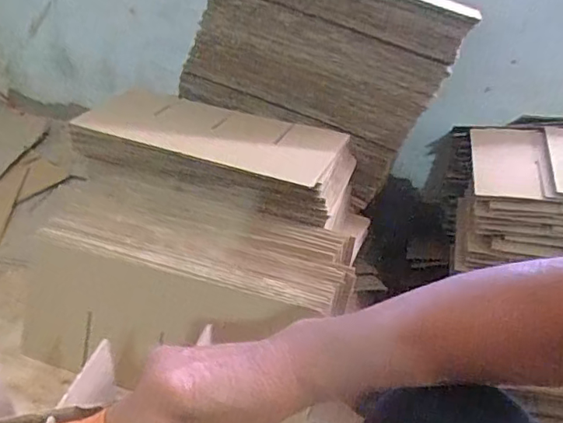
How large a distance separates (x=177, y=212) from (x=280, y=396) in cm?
35.0

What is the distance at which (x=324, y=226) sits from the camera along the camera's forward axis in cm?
61.0

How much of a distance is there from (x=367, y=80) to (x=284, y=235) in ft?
0.79

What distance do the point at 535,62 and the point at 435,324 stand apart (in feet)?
1.97

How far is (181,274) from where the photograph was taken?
1.739 feet

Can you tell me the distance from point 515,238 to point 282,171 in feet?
0.94

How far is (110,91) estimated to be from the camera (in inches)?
37.21

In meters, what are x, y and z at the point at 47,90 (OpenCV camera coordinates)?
(-0.422, -0.218, 0.970)

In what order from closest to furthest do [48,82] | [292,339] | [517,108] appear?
[292,339] → [517,108] → [48,82]

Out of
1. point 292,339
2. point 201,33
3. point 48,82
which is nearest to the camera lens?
point 292,339

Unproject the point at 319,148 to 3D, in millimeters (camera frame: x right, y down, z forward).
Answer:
(44, -74, 631)

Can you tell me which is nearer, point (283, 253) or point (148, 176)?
point (283, 253)

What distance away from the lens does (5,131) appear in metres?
0.90

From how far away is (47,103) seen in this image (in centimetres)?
98.3

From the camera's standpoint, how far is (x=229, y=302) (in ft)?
1.71

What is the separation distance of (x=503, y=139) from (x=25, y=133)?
2.466ft

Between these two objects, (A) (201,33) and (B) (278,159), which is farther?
(A) (201,33)

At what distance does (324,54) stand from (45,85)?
55.5cm

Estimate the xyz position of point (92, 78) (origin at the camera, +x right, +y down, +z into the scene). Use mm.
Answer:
(-329, -232, 937)

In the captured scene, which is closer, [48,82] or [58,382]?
[58,382]

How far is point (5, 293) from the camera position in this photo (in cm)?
65.6

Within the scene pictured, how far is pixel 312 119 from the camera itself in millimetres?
719

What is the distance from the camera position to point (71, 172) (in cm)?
85.8
